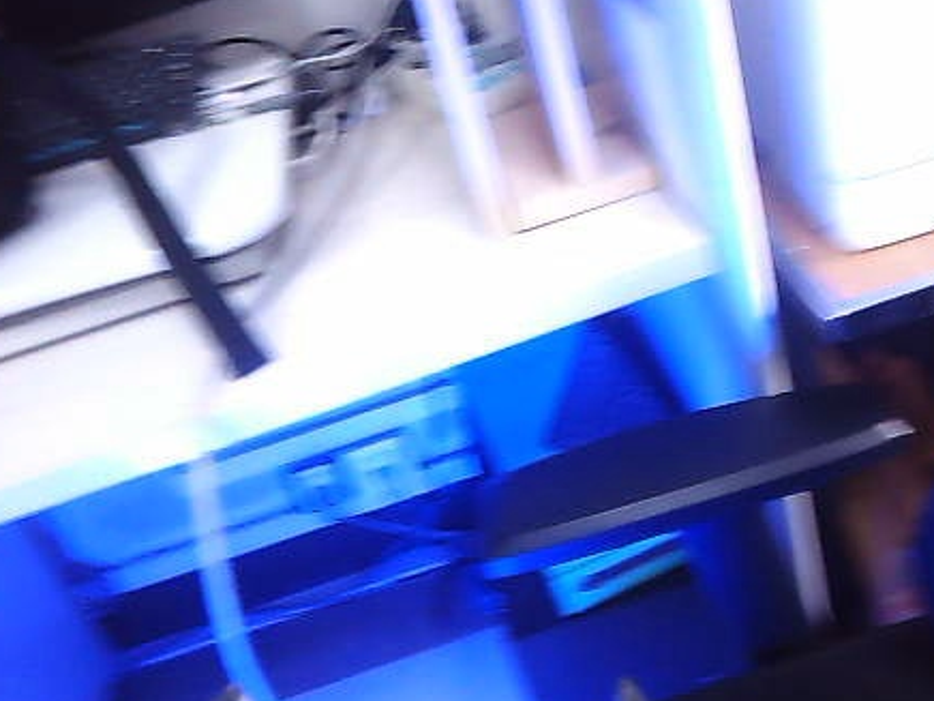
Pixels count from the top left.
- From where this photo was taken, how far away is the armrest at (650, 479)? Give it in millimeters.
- Approximately 579 mm.
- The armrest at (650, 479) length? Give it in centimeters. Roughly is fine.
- Approximately 25 cm.
